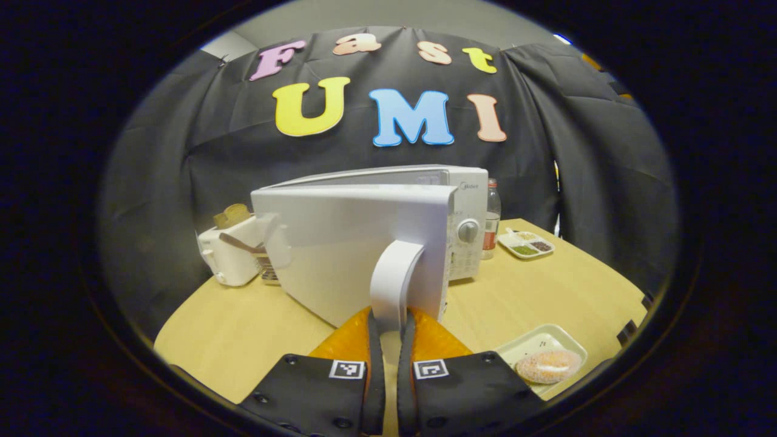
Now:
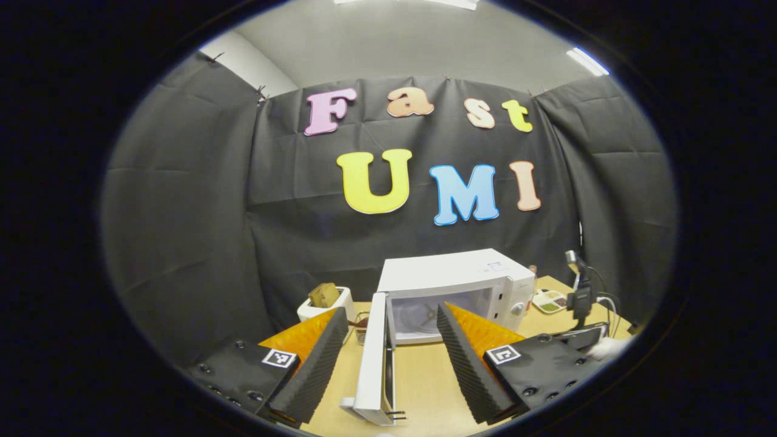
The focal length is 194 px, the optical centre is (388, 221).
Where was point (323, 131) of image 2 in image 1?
[266, 74]
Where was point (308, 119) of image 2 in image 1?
[255, 69]
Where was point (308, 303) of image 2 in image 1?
[214, 228]
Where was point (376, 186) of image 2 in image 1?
[309, 110]
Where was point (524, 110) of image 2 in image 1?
[488, 57]
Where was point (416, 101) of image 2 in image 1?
[363, 42]
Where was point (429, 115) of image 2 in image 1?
[375, 51]
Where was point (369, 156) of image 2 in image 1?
[305, 86]
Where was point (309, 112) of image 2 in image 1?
[258, 63]
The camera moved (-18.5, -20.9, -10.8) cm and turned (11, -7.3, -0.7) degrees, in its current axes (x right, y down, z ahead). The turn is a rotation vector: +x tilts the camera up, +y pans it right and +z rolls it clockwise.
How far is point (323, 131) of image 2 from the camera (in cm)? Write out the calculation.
In image 1: (266, 74)
Lens distortion: too large to triangulate
Estimated depth ≈ 87.6 cm
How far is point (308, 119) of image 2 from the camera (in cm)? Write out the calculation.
In image 1: (255, 69)
Lens distortion: too large to triangulate
Estimated depth ≈ 86.8 cm
